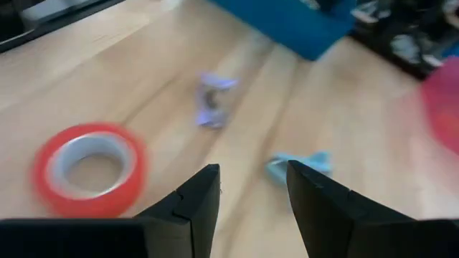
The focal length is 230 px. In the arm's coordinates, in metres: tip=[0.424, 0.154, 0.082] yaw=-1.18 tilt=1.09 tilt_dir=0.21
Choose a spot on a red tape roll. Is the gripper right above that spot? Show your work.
Red tape roll: at (105, 205)
Where the gripper would land: (207, 224)
Error right in the picture ~ -0.067 m
Error up in the picture ~ -0.004 m
Picture right, in the arm's axes = (cos(yaw), sin(yaw)) = (cos(-1.18), sin(-1.18)) = (0.381, -0.925)
Picture up, in the arm's axes = (-sin(yaw), cos(yaw)) = (0.925, 0.381)
Move = error right * picture right + error up * picture up = -0.067 * (0.381, -0.925) + (-0.004) * (0.925, 0.381) = (-0.029, 0.060) m
New position = tip + move = (0.424, 0.154) + (-0.029, 0.060) = (0.395, 0.214) m
Distance to move = sqrt((-0.029)**2 + 0.060**2) = 0.067 m
Lined up (within 0.02 m)? 0.067 >= 0.02, so no
